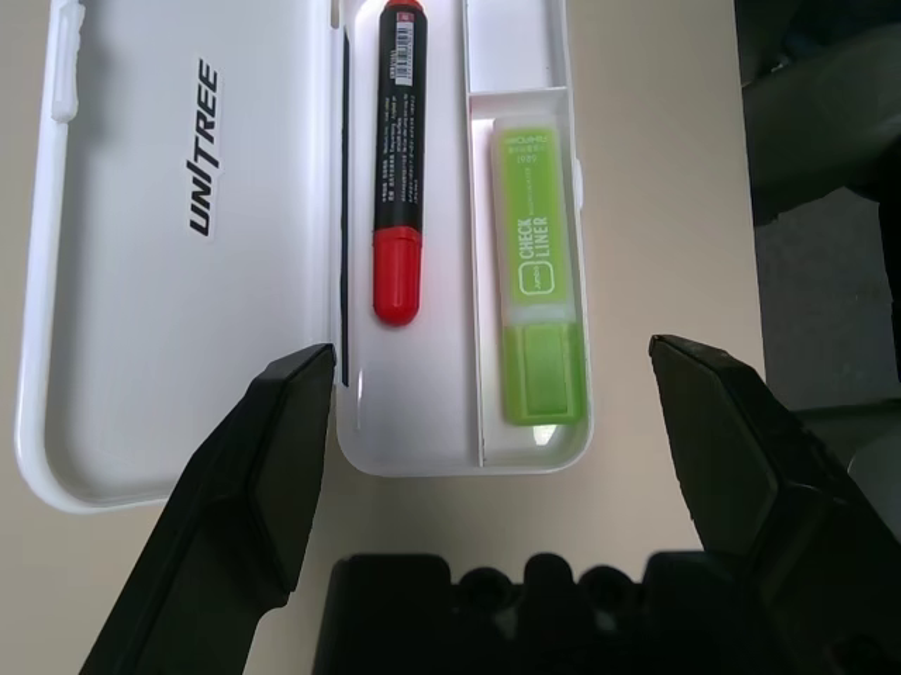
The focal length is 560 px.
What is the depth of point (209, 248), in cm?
15.3
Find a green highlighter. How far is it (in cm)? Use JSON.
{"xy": [542, 348], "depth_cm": 18.1}
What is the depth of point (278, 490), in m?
0.090
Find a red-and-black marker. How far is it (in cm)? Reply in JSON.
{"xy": [404, 27], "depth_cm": 20.2}
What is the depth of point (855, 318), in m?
0.838
